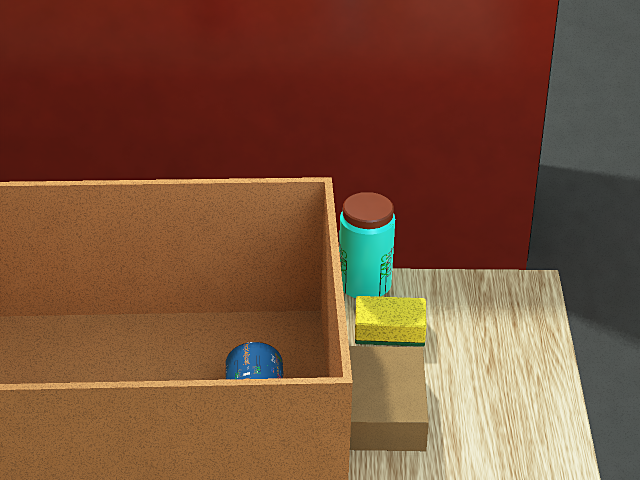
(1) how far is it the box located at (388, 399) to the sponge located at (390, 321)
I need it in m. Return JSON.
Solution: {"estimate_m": 0.17}
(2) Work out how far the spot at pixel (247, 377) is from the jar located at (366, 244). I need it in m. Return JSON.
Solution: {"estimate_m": 0.29}
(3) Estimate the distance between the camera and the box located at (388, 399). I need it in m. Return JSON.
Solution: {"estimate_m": 2.08}
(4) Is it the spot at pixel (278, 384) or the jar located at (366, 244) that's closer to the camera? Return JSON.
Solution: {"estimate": "spot at pixel (278, 384)"}
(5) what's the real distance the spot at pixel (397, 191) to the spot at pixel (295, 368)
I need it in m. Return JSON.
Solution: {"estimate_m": 0.56}
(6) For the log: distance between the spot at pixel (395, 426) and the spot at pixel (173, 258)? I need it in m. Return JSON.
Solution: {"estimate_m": 0.39}
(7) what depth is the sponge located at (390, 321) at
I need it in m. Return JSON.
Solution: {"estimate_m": 2.22}
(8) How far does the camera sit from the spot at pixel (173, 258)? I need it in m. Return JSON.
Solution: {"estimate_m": 2.22}
